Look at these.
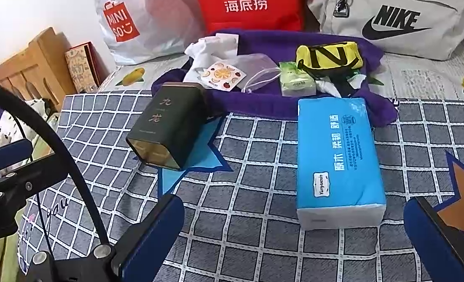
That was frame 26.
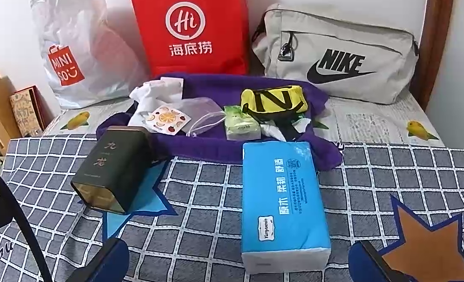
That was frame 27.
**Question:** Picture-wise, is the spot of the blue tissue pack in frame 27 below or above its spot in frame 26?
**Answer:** Below.

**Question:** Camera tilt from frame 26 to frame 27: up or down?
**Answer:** Up.

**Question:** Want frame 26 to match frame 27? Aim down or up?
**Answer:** Up.

